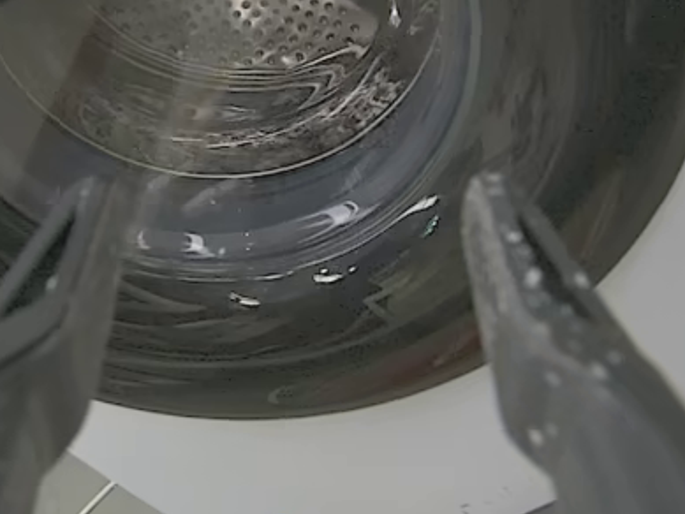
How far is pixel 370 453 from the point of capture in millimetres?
657

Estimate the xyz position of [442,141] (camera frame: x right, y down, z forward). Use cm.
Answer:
(5.2, -6.3, 46.8)

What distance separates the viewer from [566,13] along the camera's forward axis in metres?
0.393

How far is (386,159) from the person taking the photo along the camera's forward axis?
49.9 centimetres

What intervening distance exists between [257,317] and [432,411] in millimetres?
164

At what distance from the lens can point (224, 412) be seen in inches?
22.30

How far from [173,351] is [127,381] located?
0.123ft

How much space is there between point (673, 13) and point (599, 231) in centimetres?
12.4

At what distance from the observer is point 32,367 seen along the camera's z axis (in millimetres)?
82

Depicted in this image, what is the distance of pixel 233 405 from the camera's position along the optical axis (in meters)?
0.563

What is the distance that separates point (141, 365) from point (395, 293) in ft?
0.545

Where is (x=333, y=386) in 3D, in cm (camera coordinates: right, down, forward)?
(-0.8, 7.8, 54.8)

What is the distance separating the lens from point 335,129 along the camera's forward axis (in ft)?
1.674

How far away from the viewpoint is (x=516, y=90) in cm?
42.8

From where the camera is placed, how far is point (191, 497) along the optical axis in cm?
68.9

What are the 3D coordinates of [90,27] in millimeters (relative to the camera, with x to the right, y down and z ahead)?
(-141, -128, 462)

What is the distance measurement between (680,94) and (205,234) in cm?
28.1
